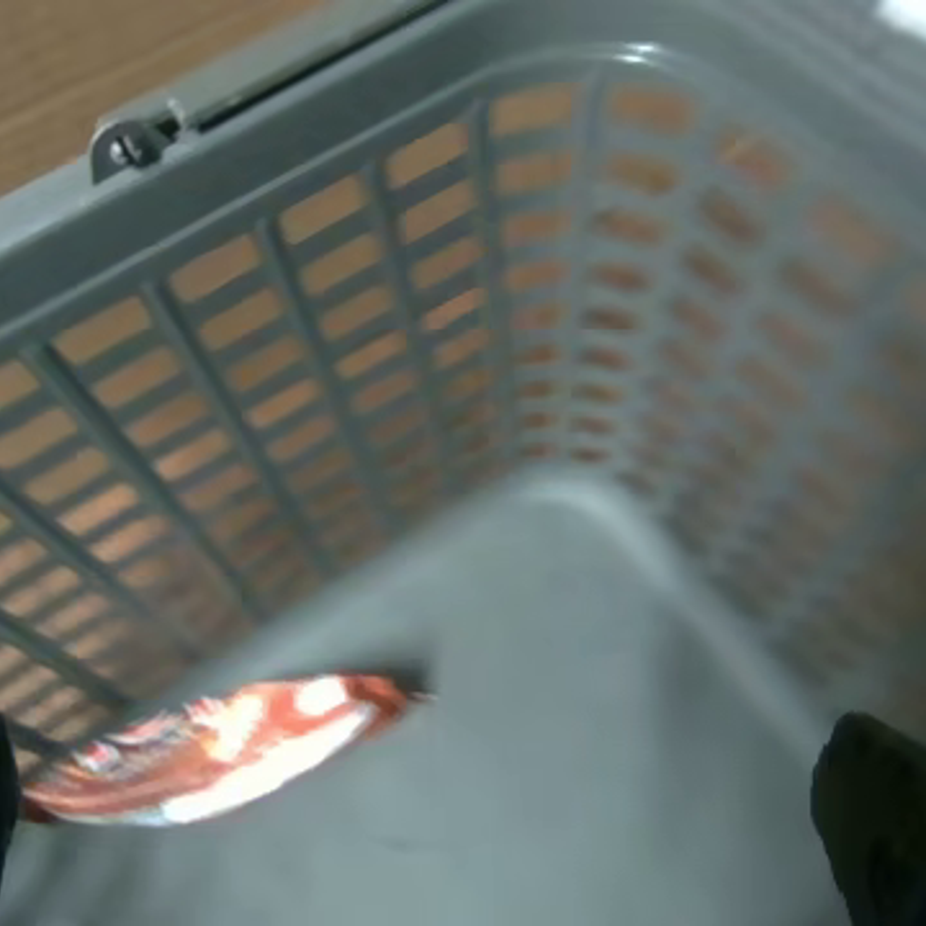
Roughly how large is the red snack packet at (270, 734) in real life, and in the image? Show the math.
True size ≈ 15.3 cm
Endpoints: (44, 817), (397, 689)
Size in pixels = √((397 - 44)² + (817 - 689)²) = 375 px
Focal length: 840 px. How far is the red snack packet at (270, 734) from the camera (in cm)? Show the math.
Distance = focal length · true size / size in pixels = 840 · 15.3 / 375 = 34.3 cm
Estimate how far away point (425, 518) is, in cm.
39.9
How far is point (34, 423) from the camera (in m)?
0.244
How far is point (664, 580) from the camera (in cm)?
38.5
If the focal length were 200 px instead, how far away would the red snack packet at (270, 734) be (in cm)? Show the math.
Distance = focal length · true size / size in pixels = 200 · 15.3 / 375 = 8.2 cm
